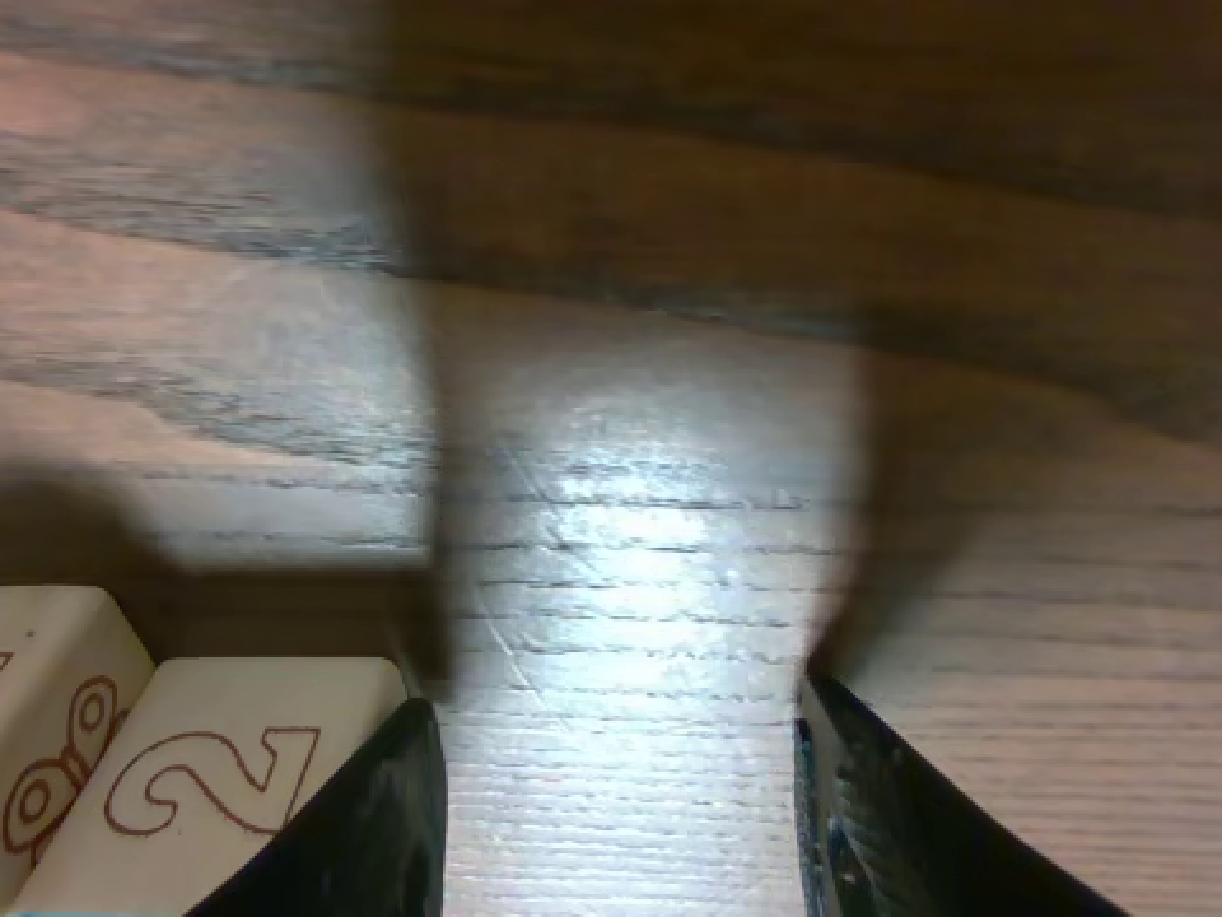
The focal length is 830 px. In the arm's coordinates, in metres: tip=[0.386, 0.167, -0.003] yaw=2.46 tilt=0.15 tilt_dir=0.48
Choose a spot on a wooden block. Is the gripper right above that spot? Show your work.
Wooden block: pixel (245, 727)
Going straight down, the gripper lands at: (600, 711)
Offset right in the picture ≈ -0.038 m
Offset up in the picture ≈ 0.008 m
Picture right, in the arm's axes = (cos(yaw), sin(yaw)) = (cos(2.46), sin(2.46)) = (-0.777, 0.630)
Picture up, in the arm's axes = (-sin(yaw), cos(yaw)) = (-0.630, -0.777)
Move = offset right × picture right + offset up × picture up = -0.038 × (-0.777, 0.630) + 0.008 × (-0.630, -0.777) = (0.024, -0.030) m
Target = tip + move = (0.386, 0.167) + (0.024, -0.030) = (0.410, 0.137) m
Length of the move = √(0.024² + (-0.030)²) = 0.038 m
Lined up (within 0.02 m)? 0.038 ≥ 0.02, so no
